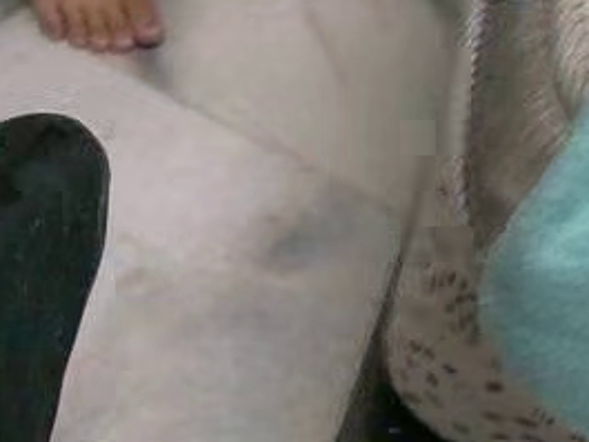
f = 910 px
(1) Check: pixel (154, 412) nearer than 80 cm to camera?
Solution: Yes.
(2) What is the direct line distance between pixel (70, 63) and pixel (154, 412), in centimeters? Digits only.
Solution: 32.8
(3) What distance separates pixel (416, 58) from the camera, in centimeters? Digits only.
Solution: 80.0
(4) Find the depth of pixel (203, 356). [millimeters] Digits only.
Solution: 661
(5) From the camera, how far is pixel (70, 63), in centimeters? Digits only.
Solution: 79.9
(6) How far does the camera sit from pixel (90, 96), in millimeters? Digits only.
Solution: 782
